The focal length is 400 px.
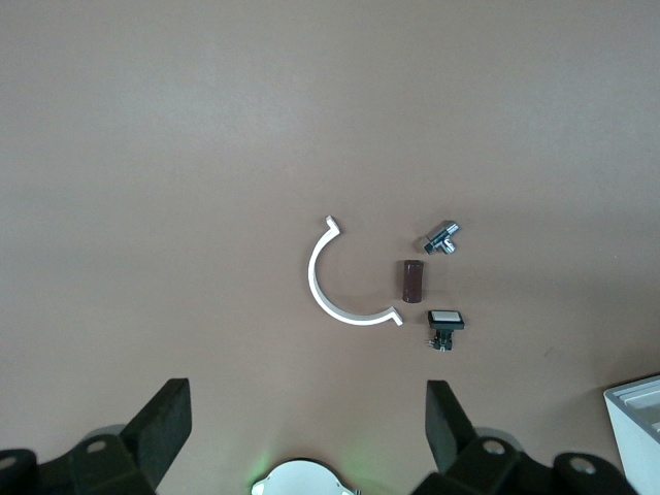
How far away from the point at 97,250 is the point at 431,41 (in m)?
0.599

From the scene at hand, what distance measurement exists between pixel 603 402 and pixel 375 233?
1.541 ft

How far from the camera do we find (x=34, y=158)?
2.020ft

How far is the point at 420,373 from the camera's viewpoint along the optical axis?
659mm

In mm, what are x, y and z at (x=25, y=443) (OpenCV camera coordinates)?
(-581, 363, 750)

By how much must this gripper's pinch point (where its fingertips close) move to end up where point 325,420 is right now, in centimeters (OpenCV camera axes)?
(-0.3, 23.0, 52.9)

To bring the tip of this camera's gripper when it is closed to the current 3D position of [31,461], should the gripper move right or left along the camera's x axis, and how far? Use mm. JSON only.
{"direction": "left", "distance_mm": 69}

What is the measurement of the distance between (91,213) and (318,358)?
43.3cm

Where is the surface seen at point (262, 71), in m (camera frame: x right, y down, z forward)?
(-0.100, -0.255, 0.563)

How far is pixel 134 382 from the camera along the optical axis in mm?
701

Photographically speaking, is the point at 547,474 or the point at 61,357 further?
the point at 61,357

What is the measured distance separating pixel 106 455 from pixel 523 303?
2.054 ft

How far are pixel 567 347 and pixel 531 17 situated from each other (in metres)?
0.487

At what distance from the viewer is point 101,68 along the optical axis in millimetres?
577

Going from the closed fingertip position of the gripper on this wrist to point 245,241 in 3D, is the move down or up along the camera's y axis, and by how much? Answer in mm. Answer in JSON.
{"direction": "up", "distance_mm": 78}

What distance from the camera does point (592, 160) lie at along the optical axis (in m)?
0.561

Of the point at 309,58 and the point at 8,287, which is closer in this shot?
the point at 309,58

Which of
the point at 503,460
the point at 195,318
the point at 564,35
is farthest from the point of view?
the point at 195,318

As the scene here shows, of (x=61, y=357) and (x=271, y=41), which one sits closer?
(x=271, y=41)

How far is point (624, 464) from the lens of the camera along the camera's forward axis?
652 millimetres

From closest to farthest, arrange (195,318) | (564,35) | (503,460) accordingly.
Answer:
(503,460) < (564,35) < (195,318)

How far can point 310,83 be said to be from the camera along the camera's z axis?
563 millimetres

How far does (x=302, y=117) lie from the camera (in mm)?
575

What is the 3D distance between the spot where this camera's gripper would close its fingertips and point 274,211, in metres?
0.470

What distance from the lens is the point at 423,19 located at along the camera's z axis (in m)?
0.534

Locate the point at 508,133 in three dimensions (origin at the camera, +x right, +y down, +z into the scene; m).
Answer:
(0.248, -0.167, 0.561)

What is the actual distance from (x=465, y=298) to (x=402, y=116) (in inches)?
11.51
